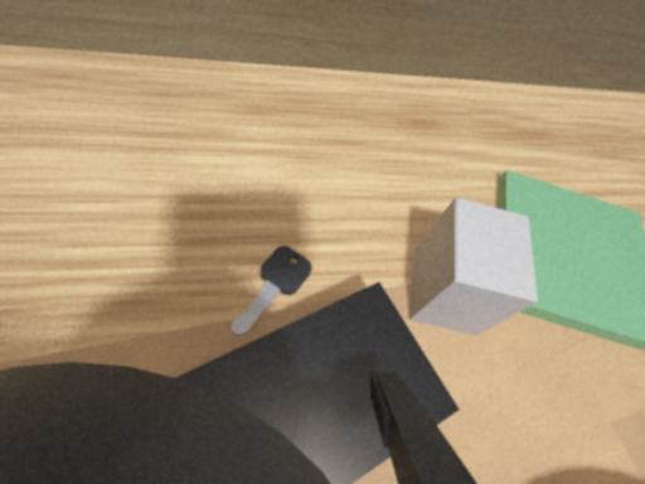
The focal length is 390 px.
the block at (473,269) L-R distance from jaws: right: 0.090 m
pre-approach end effector alignment for the tile at (582,259): right: 0.176 m, up: 0.030 m
left or right from the fingertips to the spot at pixel (119,155): left
